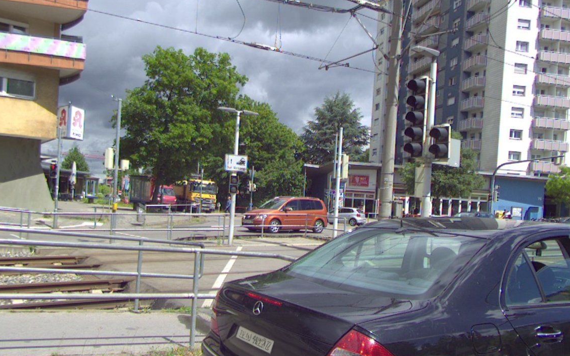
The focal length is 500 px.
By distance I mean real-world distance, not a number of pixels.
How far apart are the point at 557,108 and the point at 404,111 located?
235ft

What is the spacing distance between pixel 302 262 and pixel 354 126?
7839cm

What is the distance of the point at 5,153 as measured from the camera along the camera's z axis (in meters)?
23.6

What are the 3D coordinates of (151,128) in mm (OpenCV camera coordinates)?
(-8198, -2943, 29918)

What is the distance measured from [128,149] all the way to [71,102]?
795cm

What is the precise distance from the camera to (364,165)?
61620 millimetres

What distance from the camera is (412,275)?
14.1 feet

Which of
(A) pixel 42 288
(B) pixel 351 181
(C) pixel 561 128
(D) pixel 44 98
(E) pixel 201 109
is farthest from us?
(C) pixel 561 128

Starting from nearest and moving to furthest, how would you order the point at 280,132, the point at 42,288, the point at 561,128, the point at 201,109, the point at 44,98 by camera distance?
the point at 42,288, the point at 44,98, the point at 201,109, the point at 280,132, the point at 561,128

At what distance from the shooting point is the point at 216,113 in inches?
1232

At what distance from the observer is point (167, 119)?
103ft

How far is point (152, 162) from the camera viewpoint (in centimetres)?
3453

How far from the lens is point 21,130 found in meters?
22.9

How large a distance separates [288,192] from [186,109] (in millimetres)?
31822

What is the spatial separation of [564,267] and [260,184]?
2291 inches

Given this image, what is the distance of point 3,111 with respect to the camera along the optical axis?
22498mm

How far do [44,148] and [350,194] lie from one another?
4034cm

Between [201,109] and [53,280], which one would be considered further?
[201,109]

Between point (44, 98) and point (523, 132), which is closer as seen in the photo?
point (44, 98)

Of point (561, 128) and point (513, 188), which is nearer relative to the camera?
point (513, 188)

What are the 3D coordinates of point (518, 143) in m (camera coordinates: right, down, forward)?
(30.27, -4.28, 69.27)

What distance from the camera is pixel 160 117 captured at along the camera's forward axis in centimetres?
3178

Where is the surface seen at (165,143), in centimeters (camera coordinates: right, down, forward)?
(-734, -206, 3009)
